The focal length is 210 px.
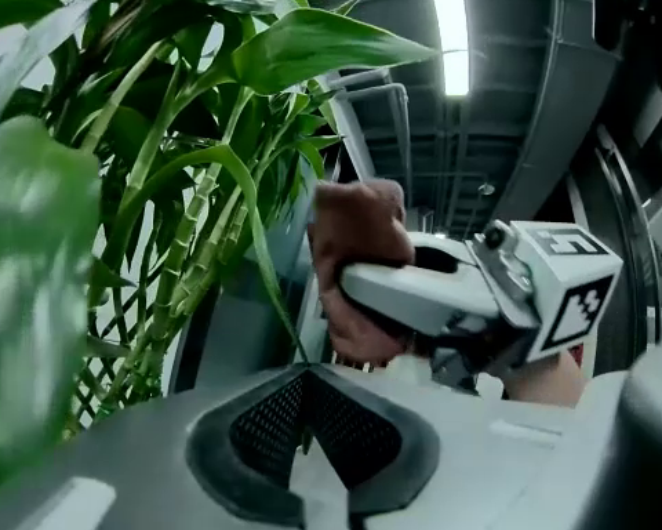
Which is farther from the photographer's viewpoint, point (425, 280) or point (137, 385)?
point (137, 385)

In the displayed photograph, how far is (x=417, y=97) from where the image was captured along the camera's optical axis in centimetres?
158.8

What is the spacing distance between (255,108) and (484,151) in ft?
8.979

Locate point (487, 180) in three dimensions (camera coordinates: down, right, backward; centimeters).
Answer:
(-107.1, 204.1, -229.2)

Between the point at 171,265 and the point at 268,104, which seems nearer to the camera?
the point at 171,265

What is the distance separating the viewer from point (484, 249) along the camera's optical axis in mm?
150

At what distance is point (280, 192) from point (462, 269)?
280 millimetres

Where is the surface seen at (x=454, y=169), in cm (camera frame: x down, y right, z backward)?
(-116.7, 154.6, -229.0)

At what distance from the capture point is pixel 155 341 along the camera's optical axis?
0.169 meters

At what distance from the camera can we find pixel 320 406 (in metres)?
0.092

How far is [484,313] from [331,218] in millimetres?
106

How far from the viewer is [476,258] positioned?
0.503 ft

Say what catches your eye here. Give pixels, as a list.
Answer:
- narrow leaf [258,247]

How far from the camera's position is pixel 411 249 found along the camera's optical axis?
13.9 centimetres

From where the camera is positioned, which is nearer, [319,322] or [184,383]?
[184,383]

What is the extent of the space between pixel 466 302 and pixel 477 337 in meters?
0.035

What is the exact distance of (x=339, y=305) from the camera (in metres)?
0.142

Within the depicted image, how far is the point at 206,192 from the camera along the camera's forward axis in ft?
0.521
